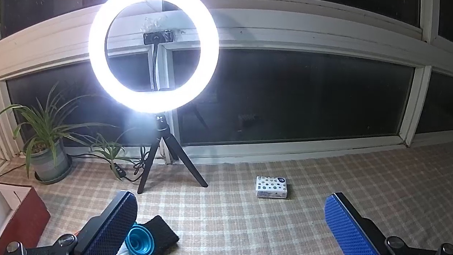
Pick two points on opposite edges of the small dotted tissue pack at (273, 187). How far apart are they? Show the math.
True size ≈ 7.6 cm
Edge pixels: (255, 186), (287, 188)
Size in the image = √((287 − 255)² + (188 − 186)²) = 32 px
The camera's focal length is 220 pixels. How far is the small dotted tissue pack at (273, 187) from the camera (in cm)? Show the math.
Distance from the camera = focal length × true size / size in the image = 220 × 7.6 / 32 = 52.2 cm
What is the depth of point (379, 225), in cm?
39.8
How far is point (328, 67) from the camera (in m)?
0.589
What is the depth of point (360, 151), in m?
0.677
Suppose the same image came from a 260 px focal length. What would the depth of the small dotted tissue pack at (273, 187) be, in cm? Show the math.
Distance from the camera = focal length × true size / size in the image = 260 × 7.6 / 32 = 61.8 cm
